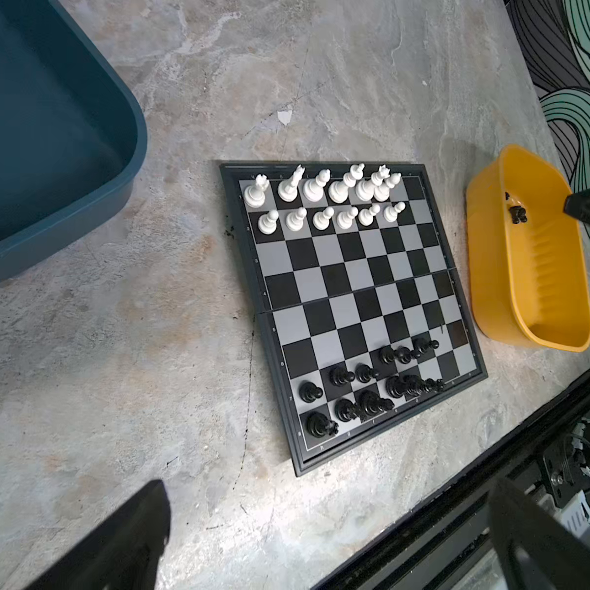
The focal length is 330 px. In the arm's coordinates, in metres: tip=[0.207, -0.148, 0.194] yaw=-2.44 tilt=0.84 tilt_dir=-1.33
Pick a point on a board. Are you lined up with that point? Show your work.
Board: at (359, 289)
Where the gripper would land if lowered straight down: (216, 434)
Error right in the picture ≈ 0.122 m
Error up in the picture ≈ 0.120 m
Picture right, in the arm's axes = (cos(yaw), sin(yaw)) = (cos(-2.44), sin(-2.44)) = (-0.764, -0.645)
Picture up, in the arm's axes = (-sin(yaw), cos(yaw)) = (0.645, -0.764)
Move = error right × picture right + error up × picture up = 0.122 × (-0.764, -0.645) + 0.120 × (0.645, -0.764) = (-0.016, -0.170) m
Goal = tip + move = (0.207, -0.148) + (-0.016, -0.170) = (0.191, -0.318) m
Length of the move = √((-0.016)² + (-0.170)²) = 0.171 m
Lined up (within 0.02 m)? 0.171 ≥ 0.02, so no
